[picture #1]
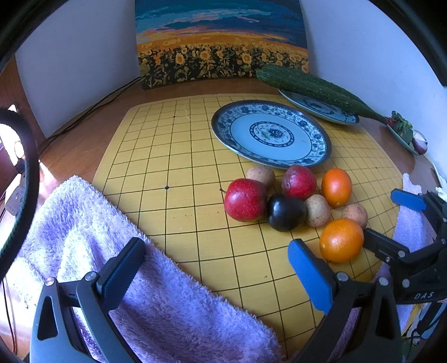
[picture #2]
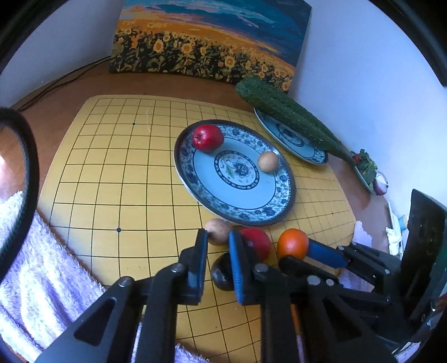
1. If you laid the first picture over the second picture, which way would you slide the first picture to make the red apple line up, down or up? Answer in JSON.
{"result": "up"}
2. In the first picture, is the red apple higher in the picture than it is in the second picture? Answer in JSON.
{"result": "no"}
